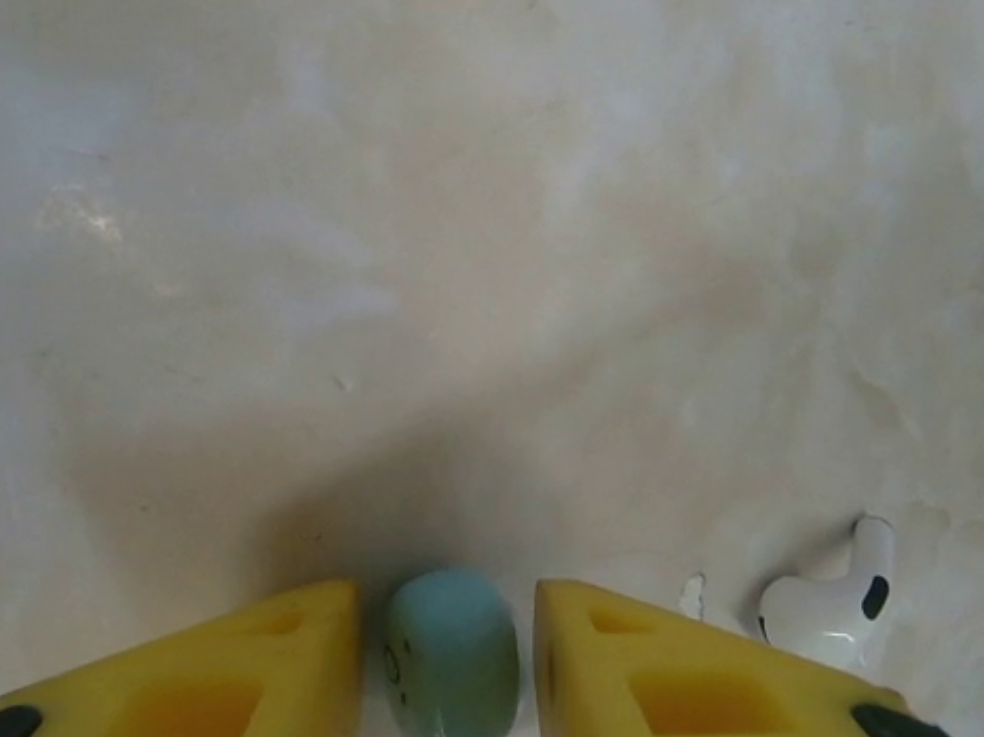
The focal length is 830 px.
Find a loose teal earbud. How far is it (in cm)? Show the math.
Location: (448, 662)
Edges: (386, 677), (517, 655)
Size in the image = √((517 − 386)² + (677 − 655)²) = 133 px
Actual size ≈ 1.5 cm
Distance from the camera = focal length × actual size / size in the image = 830 × 1.5 / 133 = 9.4 cm
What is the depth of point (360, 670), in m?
0.090
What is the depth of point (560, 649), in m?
0.076
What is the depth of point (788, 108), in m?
0.110
